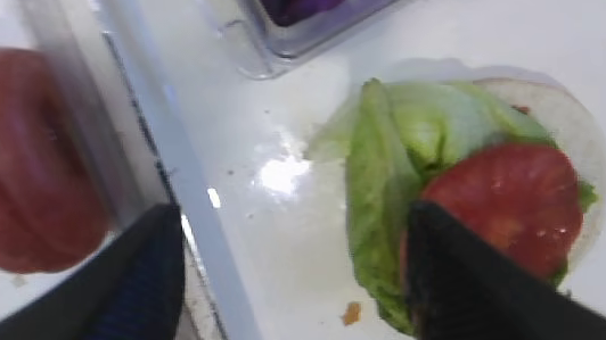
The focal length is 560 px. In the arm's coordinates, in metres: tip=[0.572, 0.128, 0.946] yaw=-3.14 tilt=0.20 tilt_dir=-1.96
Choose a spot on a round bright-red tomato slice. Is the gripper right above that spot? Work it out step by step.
Round bright-red tomato slice: pixel (514, 191)
Going straight down, the gripper lands at: (270, 133)
Gap right in the picture ≈ 0.086 m
Gap up in the picture ≈ -0.016 m
Picture right, in the arm's axes = (cos(yaw), sin(yaw)) = (cos(-3.14), sin(-3.14)) = (-1.000, -0.002)
Picture up, in the arm's axes = (-sin(yaw), cos(yaw)) = (0.002, -1.000)
Move = gap right * picture right + gap up * picture up = 0.086 * (-1.000, -0.002) + (-0.016) * (0.002, -1.000) = (-0.086, 0.016) m
Target = tip + move = (0.572, 0.128) + (-0.086, 0.016) = (0.486, 0.144) m
Distance to move = sqrt((-0.086)^2 + 0.016^2) = 0.087 m
Lined up (within 0.02 m)? 0.087 >= 0.02, so no
